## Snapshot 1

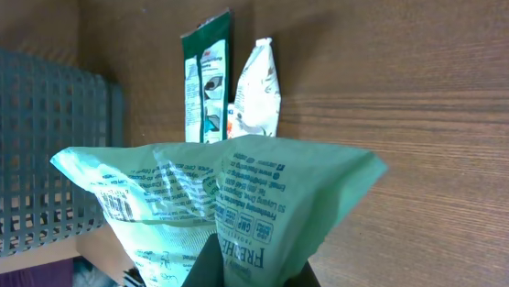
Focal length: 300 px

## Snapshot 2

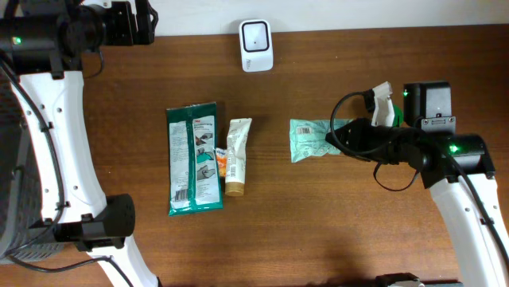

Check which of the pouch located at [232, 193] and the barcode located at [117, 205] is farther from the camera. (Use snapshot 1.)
the barcode

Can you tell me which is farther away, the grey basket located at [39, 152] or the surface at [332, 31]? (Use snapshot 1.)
the grey basket located at [39, 152]

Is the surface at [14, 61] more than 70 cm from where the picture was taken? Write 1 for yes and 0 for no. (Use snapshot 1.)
0

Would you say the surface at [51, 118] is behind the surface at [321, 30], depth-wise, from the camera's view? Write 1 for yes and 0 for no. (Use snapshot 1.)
1

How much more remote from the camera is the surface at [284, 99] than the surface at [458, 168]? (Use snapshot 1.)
roughly 12.6 cm

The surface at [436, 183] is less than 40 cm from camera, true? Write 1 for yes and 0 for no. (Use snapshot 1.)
1

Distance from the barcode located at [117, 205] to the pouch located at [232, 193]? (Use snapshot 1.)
roughly 6.2 cm

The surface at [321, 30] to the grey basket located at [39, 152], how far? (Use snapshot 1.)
roughly 54.7 cm

